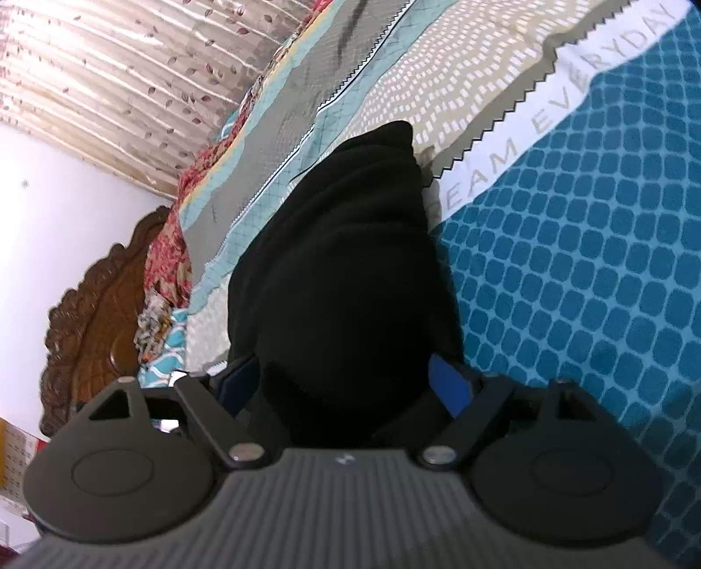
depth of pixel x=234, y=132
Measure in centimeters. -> Around 112.4 centimeters
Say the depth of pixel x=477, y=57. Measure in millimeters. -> Around 207 millimeters
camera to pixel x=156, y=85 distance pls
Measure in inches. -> Around 42.7 inches
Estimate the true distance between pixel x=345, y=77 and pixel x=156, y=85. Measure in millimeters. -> Around 1171 millimeters
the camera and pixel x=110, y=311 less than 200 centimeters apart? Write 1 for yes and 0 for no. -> 1
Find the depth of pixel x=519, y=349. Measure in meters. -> Around 0.111 meters
